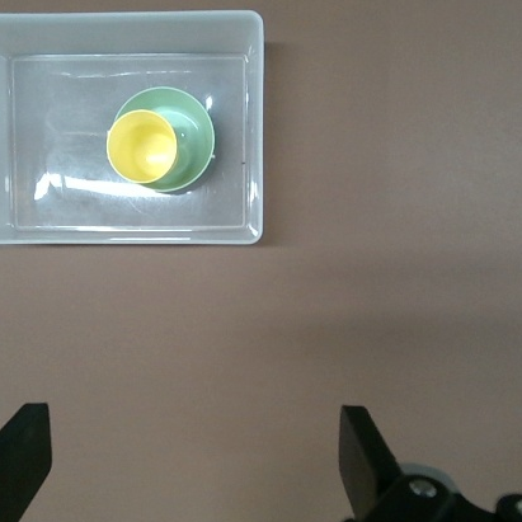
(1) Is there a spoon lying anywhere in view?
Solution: No, there is no spoon in view.
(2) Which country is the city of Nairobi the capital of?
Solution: Kenya
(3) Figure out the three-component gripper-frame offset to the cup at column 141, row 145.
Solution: Left: 8.4 cm, then up: 14.3 cm, then forward: 39.4 cm
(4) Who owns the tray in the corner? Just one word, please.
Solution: Unknown
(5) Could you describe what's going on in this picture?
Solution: A clear plastic tray sits on a plain brownish surface, holding a small yellow cup and a larger pale green one that overlap. Dark gripper fingers poke in from the bottom corners, and the rest of the surface is empty.
